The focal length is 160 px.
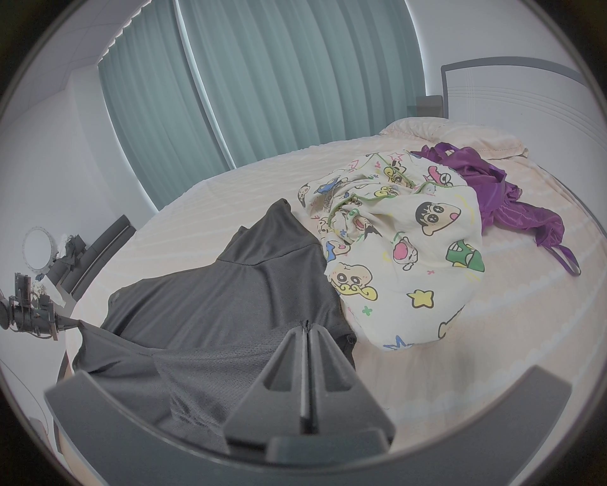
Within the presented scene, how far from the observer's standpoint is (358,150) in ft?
2.089

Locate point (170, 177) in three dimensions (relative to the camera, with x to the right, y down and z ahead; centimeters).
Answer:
(-161.0, -79.8, 156.6)

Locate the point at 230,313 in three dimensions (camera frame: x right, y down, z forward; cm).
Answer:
(-9.2, 8.9, 18.9)

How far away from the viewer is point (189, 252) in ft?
1.139

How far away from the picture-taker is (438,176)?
0.547 feet

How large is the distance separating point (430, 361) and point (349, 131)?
1.498m

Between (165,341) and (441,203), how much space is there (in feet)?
1.296

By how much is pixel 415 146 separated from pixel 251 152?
4.319 ft

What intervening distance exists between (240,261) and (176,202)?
1.103 m

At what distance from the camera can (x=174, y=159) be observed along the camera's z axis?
1.418m

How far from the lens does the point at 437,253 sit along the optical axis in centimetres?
14.4

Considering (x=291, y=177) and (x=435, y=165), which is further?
(x=291, y=177)

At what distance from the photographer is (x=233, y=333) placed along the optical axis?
16.6 centimetres

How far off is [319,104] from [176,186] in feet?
6.025

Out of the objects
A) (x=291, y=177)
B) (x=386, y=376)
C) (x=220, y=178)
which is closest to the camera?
(x=386, y=376)

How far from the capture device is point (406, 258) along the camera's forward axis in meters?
0.174

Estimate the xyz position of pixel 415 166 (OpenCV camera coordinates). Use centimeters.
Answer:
(15.4, -10.4, 18.5)

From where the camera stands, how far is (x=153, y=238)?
21.06 inches

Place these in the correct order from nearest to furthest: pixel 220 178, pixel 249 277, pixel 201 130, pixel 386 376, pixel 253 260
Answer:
pixel 386 376, pixel 249 277, pixel 253 260, pixel 220 178, pixel 201 130

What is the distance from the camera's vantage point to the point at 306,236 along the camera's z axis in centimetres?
25.1

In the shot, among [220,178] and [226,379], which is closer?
[226,379]

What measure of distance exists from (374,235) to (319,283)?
8.0cm

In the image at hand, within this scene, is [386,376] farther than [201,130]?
No
